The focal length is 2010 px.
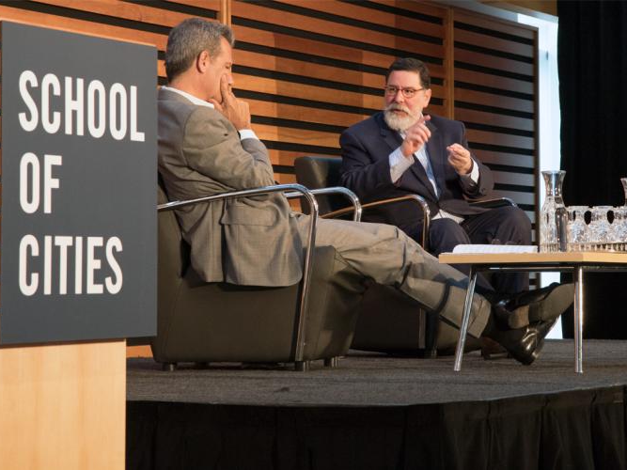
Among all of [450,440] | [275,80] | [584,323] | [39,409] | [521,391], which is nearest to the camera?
[39,409]

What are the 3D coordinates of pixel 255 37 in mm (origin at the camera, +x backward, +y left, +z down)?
(-10498, 304, -1032)

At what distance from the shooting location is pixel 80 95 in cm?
248

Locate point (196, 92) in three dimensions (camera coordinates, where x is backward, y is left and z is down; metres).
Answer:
(-6.17, 0.36, -0.44)

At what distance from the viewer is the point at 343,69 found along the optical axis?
37.6 feet

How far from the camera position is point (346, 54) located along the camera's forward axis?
37.6ft

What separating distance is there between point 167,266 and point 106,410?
3.17 m

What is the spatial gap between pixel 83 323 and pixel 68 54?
0.33m

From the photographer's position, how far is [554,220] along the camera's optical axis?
6073 millimetres

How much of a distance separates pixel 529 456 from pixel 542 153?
1010 centimetres

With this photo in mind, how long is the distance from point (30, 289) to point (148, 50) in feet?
1.29

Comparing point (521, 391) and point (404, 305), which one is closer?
point (521, 391)

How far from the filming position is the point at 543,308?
6.11m

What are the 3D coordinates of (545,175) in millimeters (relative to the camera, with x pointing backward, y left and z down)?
(-6198, -716, -184)

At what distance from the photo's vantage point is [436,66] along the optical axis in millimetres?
12518

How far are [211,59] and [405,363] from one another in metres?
1.24

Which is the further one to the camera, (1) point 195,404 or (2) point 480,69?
(2) point 480,69

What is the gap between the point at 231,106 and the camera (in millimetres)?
6171

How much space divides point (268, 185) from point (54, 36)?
342 cm

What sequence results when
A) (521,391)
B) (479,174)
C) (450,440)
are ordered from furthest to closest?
(479,174) → (521,391) → (450,440)

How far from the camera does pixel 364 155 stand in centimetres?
824

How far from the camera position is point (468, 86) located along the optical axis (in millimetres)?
12972

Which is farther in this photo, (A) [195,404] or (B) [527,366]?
(B) [527,366]
